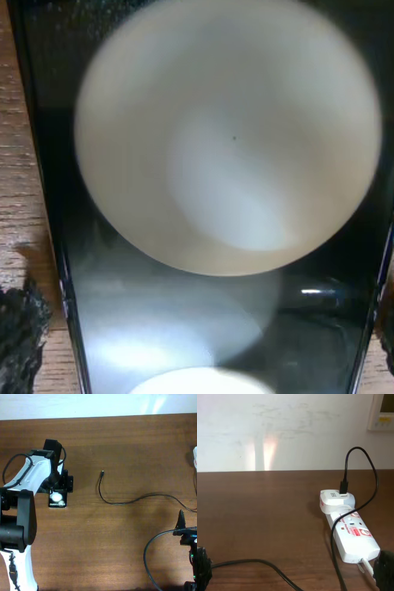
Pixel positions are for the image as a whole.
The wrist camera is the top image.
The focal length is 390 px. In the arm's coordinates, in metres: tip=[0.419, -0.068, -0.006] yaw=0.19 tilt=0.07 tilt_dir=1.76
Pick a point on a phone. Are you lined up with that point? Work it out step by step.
Phone: pixel (221, 179)
Spot straight below the gripper: (217, 316)
Gap right in the image ≈ 0.000 m
Gap up in the image ≈ 0.040 m
Image right, in the arm's axes = (cos(yaw), sin(yaw)) = (cos(0.19), sin(0.19)) = (0.982, 0.189)
Image up, in the arm's axes = (-sin(yaw), cos(yaw)) = (-0.189, 0.982)
Move = gap right × image right + gap up × image up = 0.000 × (0.982, 0.189) + 0.040 × (-0.189, 0.982) = (-0.008, 0.039) m
Goal = tip + move = (0.419, -0.068) + (-0.008, 0.039) = (0.411, -0.029) m
Distance to move = √((-0.008)² + 0.039²) = 0.040 m
Lined up (within 0.02 m)? 0.040 ≥ 0.02, so no
